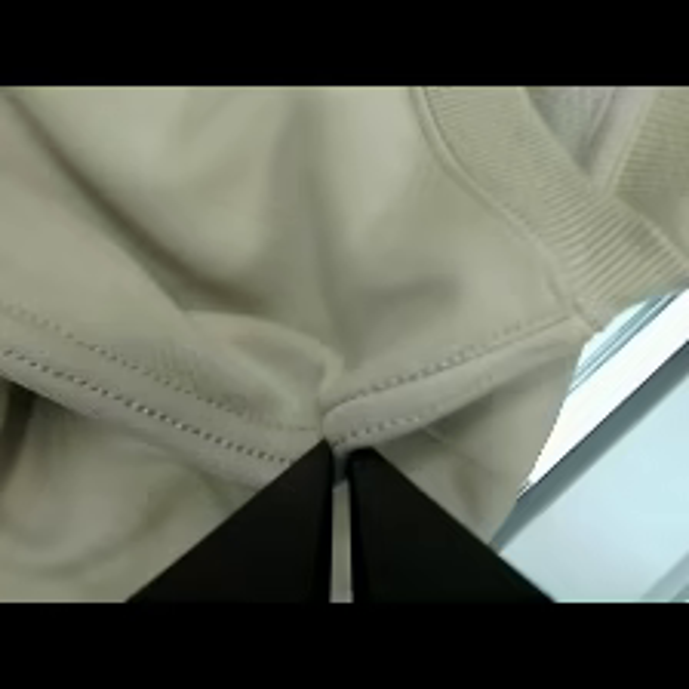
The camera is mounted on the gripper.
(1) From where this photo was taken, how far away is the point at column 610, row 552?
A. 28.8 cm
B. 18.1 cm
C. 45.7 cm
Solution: A
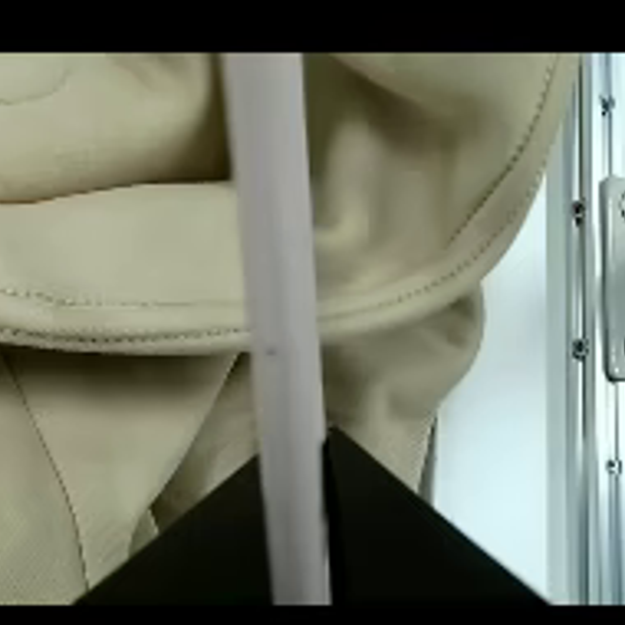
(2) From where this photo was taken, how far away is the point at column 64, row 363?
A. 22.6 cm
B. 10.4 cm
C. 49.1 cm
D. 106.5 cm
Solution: A
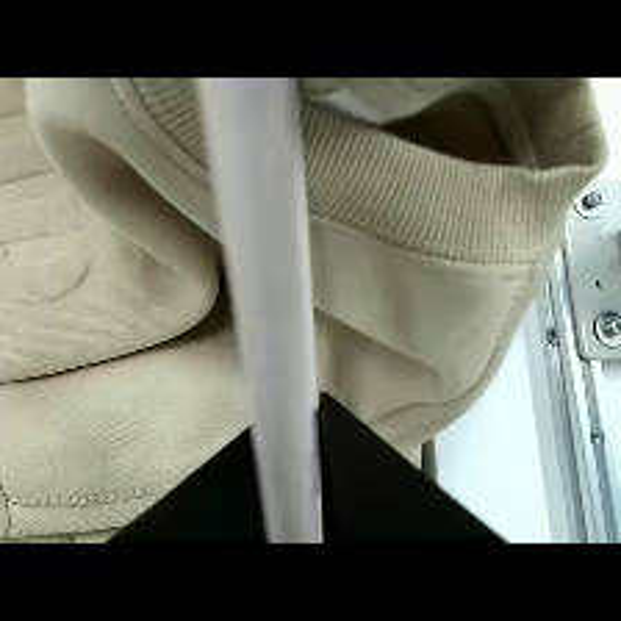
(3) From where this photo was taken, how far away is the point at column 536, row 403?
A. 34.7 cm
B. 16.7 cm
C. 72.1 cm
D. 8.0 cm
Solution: A
